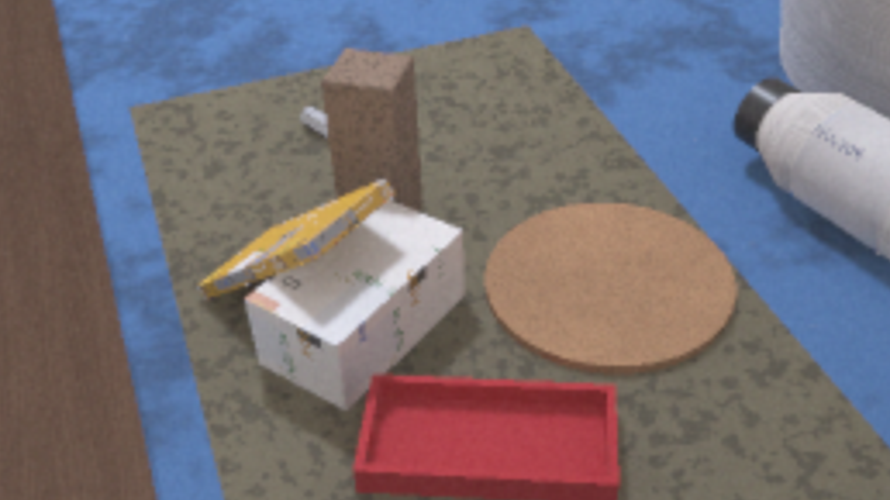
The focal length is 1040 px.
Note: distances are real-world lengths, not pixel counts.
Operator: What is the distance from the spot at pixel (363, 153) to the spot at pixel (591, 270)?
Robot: 3.9 in
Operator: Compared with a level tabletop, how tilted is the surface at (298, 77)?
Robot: 3 deg
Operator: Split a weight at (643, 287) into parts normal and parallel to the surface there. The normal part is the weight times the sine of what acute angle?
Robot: 90 deg
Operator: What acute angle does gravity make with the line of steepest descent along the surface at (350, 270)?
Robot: 90 deg
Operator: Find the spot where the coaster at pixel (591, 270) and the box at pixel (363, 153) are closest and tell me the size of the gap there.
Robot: 1.5 in
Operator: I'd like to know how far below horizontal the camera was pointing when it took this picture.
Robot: 39 deg
